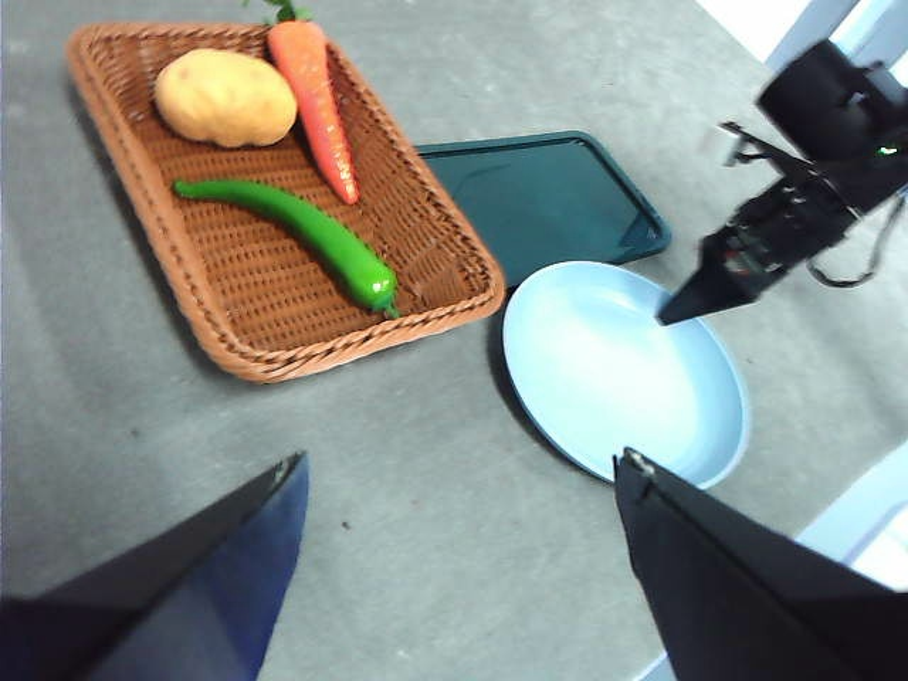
the wicker basket at (207, 256) approach depth from fingertips	28.8 centimetres
the carrot at (312, 91) L/R of the fingertips	left
pre-approach fingertip alignment for the potato at (224, 97)	16.0 centimetres to the left, 7.3 centimetres up
lateral move to align with the wicker basket at (207, 256)	16.3 centimetres to the left
the carrot at (312, 91) height off gripper centerline, wrist view	7.8 centimetres up
forward fingertip travel left to the potato at (224, 97)	34.6 centimetres
end effector to the carrot at (312, 91) axial	39.1 centimetres
